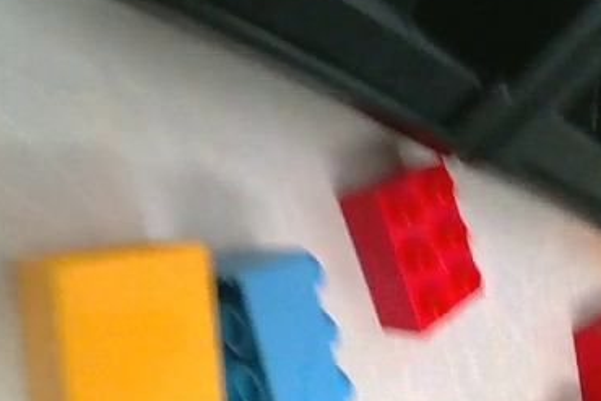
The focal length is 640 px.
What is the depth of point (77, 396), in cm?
11.8
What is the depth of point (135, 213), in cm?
15.8
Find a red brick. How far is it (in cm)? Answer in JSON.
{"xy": [410, 245], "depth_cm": 19.3}
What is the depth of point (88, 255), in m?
0.12
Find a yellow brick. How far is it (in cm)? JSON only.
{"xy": [122, 348], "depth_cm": 12.3}
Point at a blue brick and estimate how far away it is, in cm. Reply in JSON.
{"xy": [285, 380], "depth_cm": 14.8}
